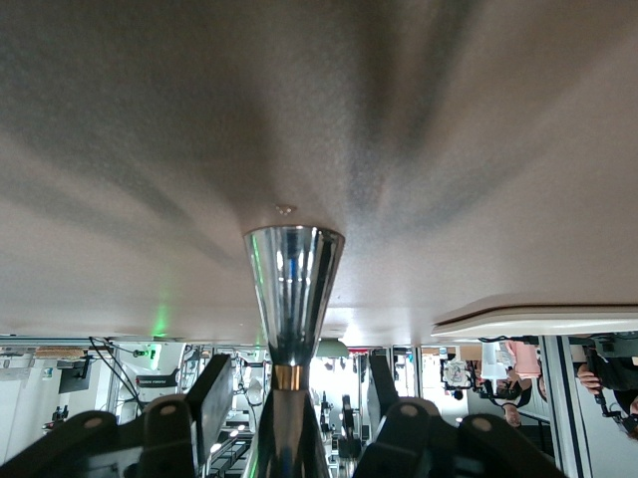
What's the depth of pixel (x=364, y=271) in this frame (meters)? ~0.210 meters
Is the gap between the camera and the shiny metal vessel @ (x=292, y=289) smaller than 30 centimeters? yes
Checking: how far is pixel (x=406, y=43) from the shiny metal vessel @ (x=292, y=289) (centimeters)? ~9.9 centimeters
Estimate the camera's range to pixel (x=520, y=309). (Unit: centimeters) ~35.7 centimeters
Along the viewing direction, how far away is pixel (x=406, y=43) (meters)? ~0.056 meters
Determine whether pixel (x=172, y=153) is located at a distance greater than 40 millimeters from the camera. yes
